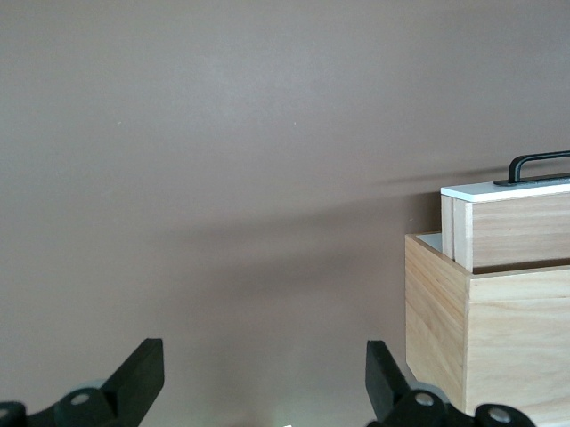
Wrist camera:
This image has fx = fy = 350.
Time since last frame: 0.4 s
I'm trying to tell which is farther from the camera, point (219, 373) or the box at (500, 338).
point (219, 373)
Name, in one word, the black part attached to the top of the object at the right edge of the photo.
Handle
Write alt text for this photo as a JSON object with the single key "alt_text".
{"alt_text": "Two black gripper fingers at the bottom of the view, with a light wooden box with a black handle on top at the right, against a plain grey wall."}
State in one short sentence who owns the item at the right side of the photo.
I can't tell who owns it from the photo.
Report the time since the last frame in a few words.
0.4 s
